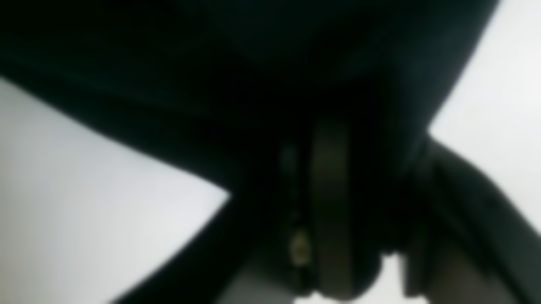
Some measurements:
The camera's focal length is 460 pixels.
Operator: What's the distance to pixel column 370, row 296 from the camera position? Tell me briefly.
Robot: Pixel column 370, row 296 sits about 156 mm away.
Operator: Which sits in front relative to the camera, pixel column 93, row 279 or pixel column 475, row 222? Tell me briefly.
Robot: Pixel column 475, row 222 is closer to the camera.
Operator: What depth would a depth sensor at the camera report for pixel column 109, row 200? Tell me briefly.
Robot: Close to 163 mm.
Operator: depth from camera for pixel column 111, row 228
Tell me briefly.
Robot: It's roughly 166 mm from the lens.
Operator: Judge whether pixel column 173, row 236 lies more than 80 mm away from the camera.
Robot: yes
